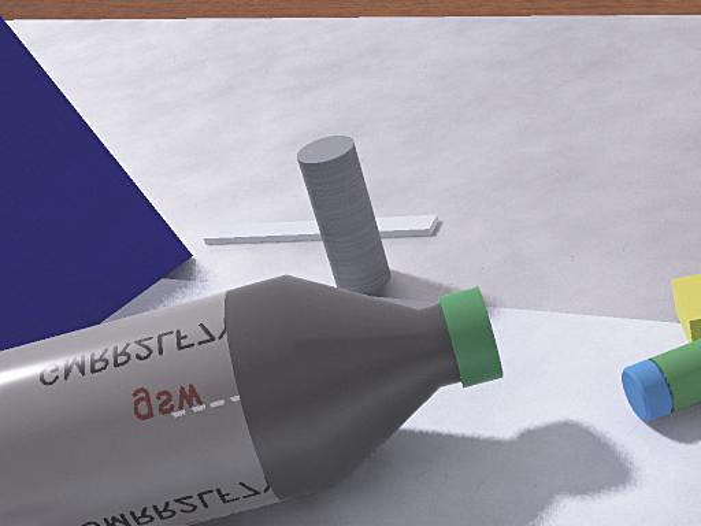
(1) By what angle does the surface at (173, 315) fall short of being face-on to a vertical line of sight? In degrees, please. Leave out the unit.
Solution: 6
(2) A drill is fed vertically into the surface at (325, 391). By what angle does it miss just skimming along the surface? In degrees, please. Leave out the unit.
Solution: 22
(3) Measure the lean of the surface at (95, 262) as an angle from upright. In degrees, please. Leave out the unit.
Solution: 35
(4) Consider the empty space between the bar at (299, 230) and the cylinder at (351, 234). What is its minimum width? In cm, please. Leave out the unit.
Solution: 2.4
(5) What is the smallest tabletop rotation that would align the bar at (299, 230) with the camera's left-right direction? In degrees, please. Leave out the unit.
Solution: 21
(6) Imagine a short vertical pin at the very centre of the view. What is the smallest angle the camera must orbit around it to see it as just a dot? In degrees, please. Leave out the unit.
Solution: 61
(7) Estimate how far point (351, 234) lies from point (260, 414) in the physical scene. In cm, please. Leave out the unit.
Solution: 14.2
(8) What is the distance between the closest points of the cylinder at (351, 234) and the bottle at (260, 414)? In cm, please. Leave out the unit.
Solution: 7.2
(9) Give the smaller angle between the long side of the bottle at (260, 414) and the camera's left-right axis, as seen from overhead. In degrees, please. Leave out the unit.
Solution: 5
